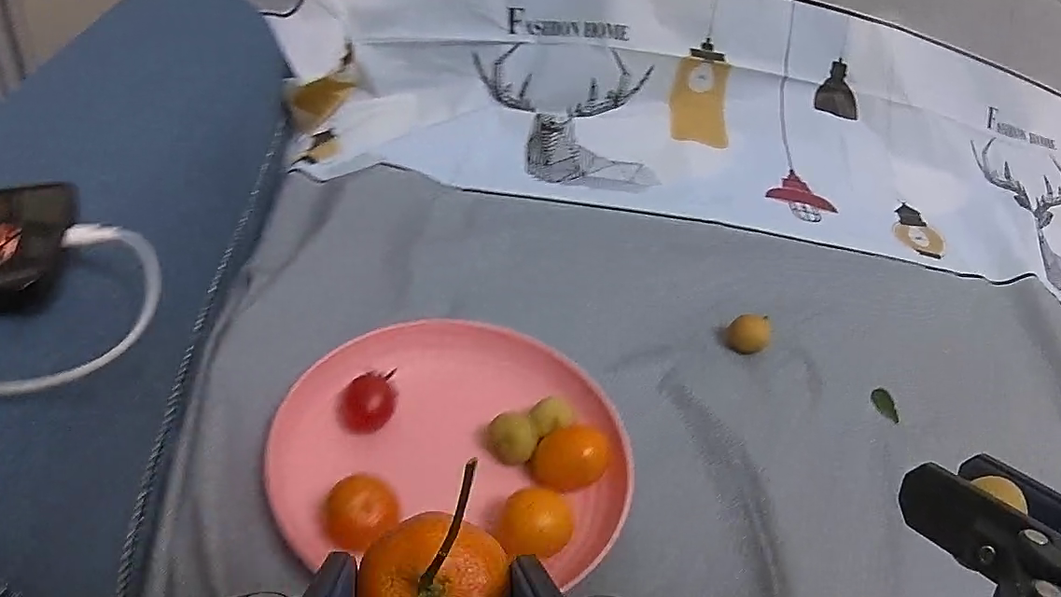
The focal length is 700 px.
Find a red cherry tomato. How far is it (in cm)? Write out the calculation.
Position in the image: (368, 404)
Edge pixels: (366, 371), (368, 434)
Apparent span = √((368 - 366)² + (434 - 371)²) = 63 px
Real span ≈ 3.7 cm
Depth = focal length × real span / apparent span = 700 × 3.7 / 63 = 41.1 cm
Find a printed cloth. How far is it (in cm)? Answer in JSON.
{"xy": [736, 87], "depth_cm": 64.0}
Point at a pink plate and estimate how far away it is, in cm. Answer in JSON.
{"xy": [307, 451], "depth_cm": 39.0}
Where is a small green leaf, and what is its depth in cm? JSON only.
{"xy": [886, 406], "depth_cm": 44.4}
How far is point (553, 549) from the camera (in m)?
0.351
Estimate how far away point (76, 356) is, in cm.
27.5
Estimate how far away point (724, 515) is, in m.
0.383
